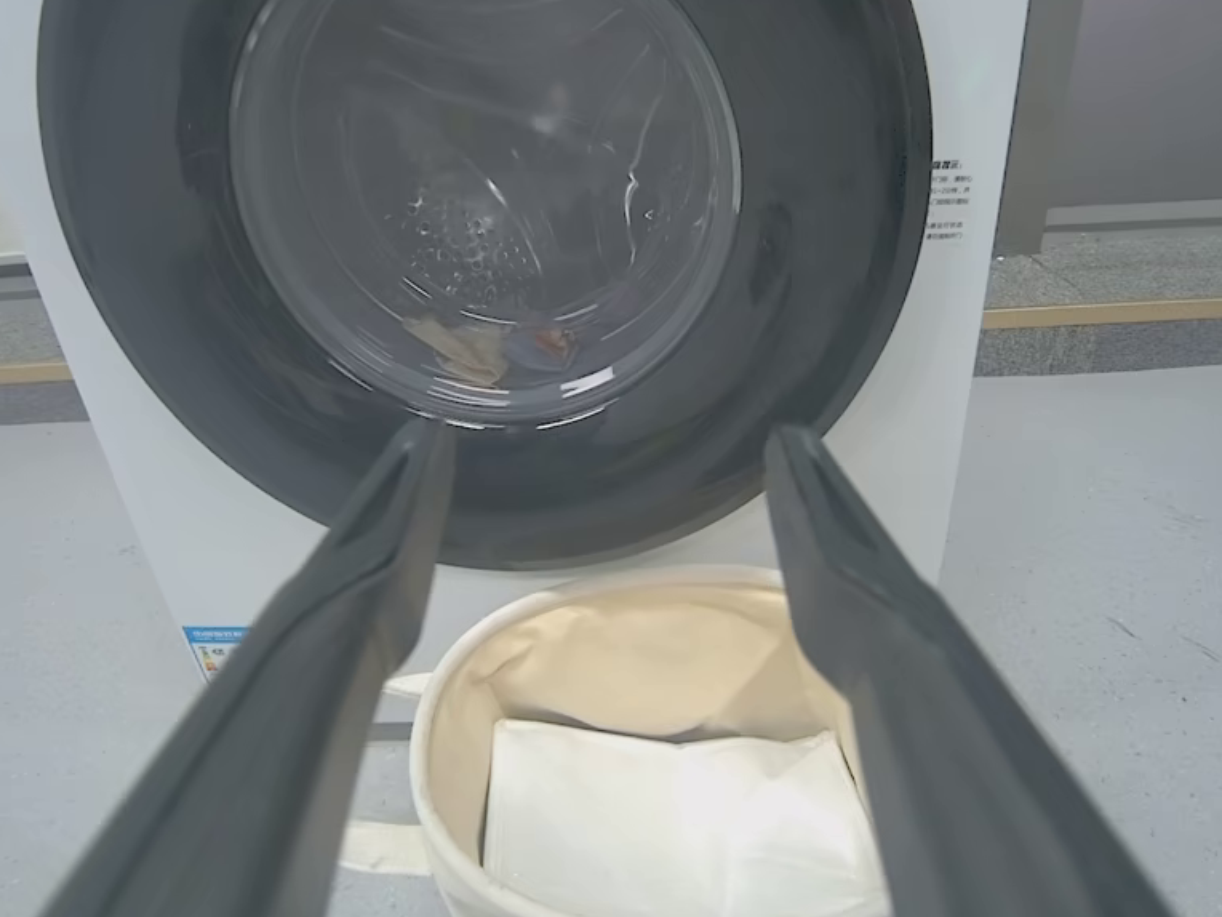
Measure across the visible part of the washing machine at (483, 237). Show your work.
Real size ≈ 59.2 cm
Endpoints: (24, 237), (990, 237)
Size in pixels = 990 - 24 = 966 px
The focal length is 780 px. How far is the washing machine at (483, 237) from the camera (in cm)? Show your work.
Distance = focal length · real size / size in pixels = 780 · 59.2 / 966 = 47.8 cm
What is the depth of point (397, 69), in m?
0.46
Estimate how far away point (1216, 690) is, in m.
0.69
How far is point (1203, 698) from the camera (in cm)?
68.6
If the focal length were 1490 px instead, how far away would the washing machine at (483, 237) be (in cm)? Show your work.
Distance = focal length · real size / size in pixels = 1490 · 59.2 / 966 = 91.3 cm
